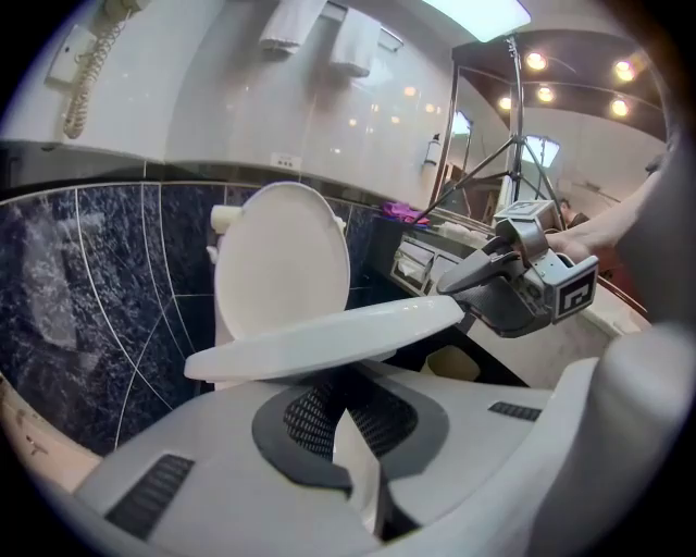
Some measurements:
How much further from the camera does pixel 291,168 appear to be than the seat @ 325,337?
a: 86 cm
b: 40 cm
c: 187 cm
b: 40 cm

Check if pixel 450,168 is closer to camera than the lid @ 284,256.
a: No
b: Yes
a: No

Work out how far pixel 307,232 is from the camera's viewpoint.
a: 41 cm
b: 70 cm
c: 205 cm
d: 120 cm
a: 41 cm

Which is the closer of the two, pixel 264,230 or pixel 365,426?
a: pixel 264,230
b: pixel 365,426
b: pixel 365,426

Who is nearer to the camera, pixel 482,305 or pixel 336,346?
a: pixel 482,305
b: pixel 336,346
b: pixel 336,346

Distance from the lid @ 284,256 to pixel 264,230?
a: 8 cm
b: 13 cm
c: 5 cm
a: 8 cm

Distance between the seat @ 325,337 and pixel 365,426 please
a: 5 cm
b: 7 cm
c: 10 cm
b: 7 cm

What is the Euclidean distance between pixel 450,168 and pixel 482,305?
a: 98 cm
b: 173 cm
a: 98 cm

